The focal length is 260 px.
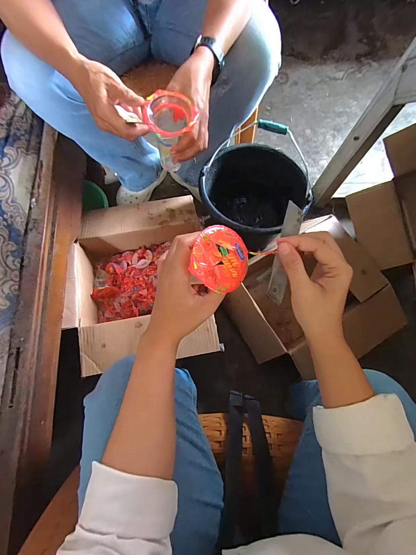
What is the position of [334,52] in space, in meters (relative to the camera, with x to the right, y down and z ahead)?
(0.550, -0.978, 1.139)

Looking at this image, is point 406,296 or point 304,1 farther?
point 304,1

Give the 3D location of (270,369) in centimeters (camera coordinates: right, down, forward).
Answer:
(17.0, 24.8, 70.9)

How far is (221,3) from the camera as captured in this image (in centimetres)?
44.1

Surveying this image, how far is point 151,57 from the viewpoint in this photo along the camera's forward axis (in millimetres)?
706

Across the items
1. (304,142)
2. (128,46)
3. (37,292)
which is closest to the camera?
(37,292)

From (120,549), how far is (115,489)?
4.2 cm

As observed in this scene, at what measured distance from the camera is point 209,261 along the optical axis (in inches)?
10.84

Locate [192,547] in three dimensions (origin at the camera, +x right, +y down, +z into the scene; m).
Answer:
(-0.017, 0.289, 0.281)

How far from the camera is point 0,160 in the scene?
52.8cm

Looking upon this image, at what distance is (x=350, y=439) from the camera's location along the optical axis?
26.0 centimetres

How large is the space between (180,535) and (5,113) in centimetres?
79.2

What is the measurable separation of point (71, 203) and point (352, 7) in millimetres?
1571

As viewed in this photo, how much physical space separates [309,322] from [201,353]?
0.41m

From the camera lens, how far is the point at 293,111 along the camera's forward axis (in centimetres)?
104.3

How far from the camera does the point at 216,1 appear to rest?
45.1 centimetres

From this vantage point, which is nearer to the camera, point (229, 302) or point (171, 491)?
point (171, 491)

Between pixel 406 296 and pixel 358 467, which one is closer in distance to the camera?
pixel 358 467

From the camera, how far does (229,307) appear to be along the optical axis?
743 mm

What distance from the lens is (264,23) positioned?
1.645ft

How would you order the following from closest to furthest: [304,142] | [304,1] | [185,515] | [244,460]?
[185,515] → [244,460] → [304,142] → [304,1]

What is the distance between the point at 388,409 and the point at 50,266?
0.61m

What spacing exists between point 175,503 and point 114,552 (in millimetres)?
76
